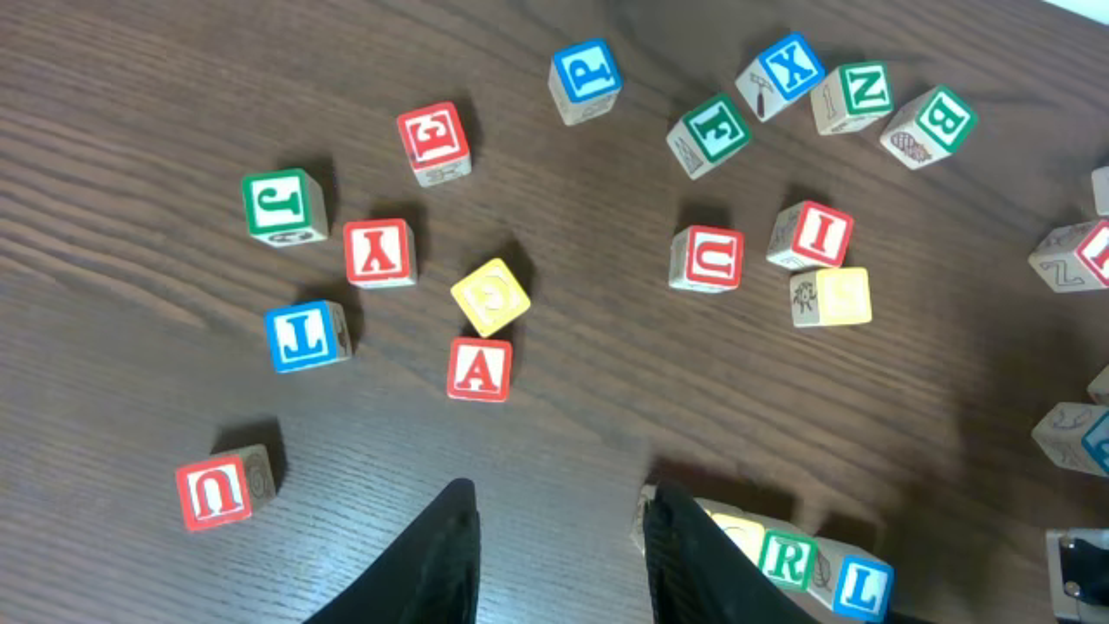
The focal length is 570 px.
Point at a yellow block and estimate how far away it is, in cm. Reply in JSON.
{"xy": [491, 297], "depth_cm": 28.5}
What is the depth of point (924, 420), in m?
0.337
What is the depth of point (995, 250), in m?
0.349
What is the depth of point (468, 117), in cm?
31.9
